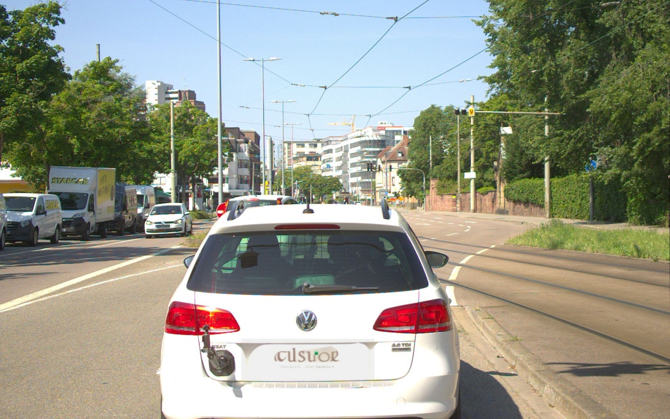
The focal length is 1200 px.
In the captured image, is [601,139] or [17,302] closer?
[17,302]

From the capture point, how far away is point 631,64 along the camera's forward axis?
48.0 m

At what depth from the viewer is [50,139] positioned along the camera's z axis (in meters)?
56.4

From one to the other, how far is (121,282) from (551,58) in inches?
1304

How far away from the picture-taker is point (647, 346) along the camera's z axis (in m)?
11.5

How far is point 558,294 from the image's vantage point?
1780 cm

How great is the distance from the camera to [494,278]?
2186 cm

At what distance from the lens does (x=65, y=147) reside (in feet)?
192

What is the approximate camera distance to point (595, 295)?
17603mm

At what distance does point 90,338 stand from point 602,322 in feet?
18.9

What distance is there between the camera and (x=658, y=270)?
78.2 ft

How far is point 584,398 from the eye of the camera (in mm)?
8401

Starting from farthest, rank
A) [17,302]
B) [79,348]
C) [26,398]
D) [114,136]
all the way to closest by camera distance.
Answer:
[114,136] > [17,302] > [79,348] > [26,398]

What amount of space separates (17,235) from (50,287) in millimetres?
19535

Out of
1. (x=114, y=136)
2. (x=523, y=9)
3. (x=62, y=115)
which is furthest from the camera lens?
(x=114, y=136)

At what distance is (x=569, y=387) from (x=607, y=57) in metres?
42.0

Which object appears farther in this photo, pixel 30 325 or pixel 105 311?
pixel 105 311

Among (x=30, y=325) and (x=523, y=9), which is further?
(x=523, y=9)

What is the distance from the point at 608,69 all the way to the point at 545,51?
3.67 meters

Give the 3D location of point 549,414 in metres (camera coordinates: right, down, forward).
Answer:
(1.53, 1.47, 8.45)

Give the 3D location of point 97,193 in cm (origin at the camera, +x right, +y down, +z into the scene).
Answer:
(-1017, -51, 5161)

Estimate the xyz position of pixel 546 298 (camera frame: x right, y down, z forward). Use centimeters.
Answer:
(306, 133, 1717)

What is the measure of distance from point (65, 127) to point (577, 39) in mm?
24219
